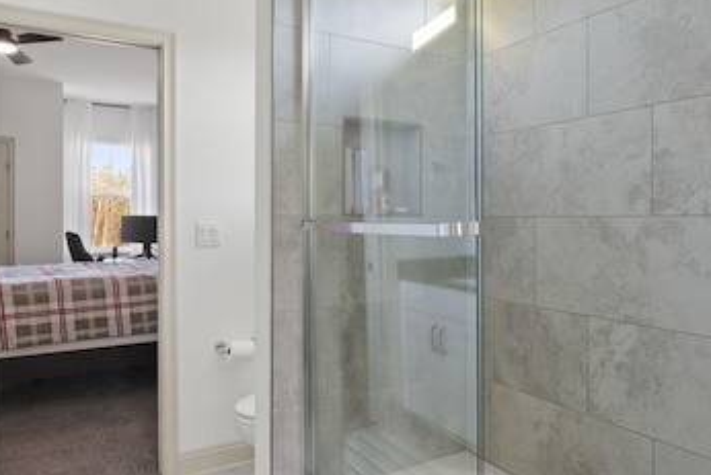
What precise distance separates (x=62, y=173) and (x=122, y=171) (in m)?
0.83

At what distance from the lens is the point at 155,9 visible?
2.65m

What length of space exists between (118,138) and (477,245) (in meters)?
7.33

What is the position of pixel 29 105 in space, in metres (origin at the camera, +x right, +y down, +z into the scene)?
(-3.93, -1.59, 6.44)

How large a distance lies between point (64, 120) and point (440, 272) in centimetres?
709

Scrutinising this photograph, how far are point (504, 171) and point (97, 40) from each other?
205 centimetres

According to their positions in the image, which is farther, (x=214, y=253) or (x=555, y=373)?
(x=214, y=253)

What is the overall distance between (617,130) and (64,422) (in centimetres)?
349

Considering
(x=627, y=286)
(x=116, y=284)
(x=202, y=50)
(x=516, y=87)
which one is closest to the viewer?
(x=627, y=286)

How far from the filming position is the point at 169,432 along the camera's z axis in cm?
268

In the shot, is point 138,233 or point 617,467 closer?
point 617,467

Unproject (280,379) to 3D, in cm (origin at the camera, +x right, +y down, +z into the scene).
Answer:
(-25, 46, 179)

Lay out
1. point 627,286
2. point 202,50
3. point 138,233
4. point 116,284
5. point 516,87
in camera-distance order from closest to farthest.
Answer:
point 627,286 → point 516,87 → point 202,50 → point 116,284 → point 138,233

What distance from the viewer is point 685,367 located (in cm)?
149

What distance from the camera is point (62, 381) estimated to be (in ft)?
13.9

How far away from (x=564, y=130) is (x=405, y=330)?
2.93ft

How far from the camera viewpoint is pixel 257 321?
1855mm

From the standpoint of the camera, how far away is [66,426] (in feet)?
11.0

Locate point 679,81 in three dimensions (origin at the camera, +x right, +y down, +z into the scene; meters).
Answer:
(0.89, -0.43, 1.49)

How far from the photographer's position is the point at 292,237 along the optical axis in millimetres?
1805

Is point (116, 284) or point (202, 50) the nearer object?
point (202, 50)

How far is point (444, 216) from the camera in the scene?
4.18 feet

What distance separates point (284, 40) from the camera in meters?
1.78
